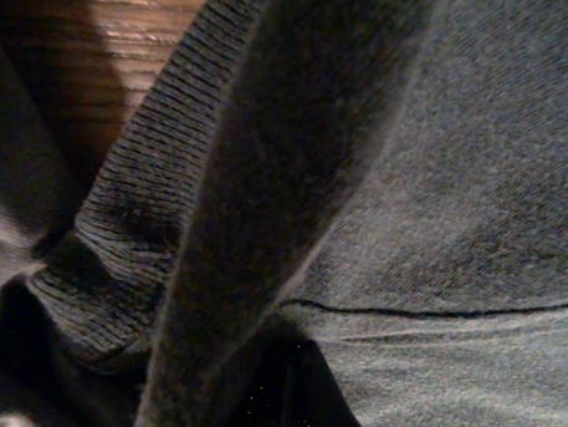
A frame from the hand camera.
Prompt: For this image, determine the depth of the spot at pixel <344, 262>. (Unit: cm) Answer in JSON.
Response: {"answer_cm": 8.3}

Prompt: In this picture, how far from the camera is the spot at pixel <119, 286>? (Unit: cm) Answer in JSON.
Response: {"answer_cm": 7.6}

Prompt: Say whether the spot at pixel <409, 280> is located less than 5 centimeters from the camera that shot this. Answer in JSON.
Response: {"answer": false}

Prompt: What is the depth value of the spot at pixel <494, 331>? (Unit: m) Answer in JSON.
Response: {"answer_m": 0.093}

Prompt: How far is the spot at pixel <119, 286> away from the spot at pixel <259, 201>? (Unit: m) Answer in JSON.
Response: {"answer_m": 0.031}

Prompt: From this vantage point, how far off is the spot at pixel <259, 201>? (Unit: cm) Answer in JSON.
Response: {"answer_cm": 7.2}

